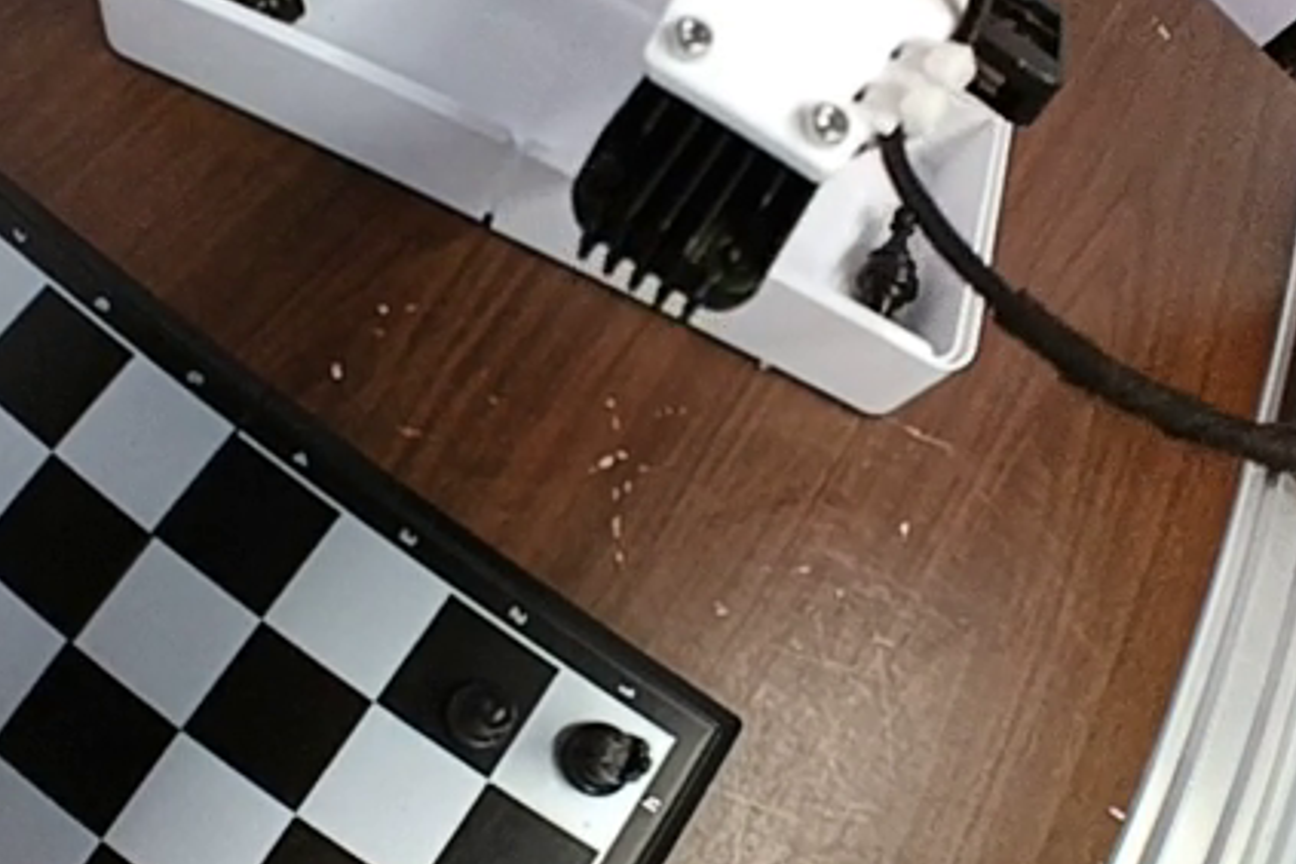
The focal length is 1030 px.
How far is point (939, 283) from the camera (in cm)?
29.4
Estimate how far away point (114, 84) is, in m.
0.27
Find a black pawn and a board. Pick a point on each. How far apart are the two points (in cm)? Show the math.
Black pawn: at (602, 758), depth: about 22.5 cm
Board: at (35, 730), depth: about 20.0 cm
Gap in the image plane: about 12.6 cm
Depth gap = 22.5 - 20.0 = 2.5 cm
Distance = sqrt(gap in the image plane^2 + depth gap^2) = sqrt(12.6^2 + 2.5^2) = 12.8 cm
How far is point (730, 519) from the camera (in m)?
0.28
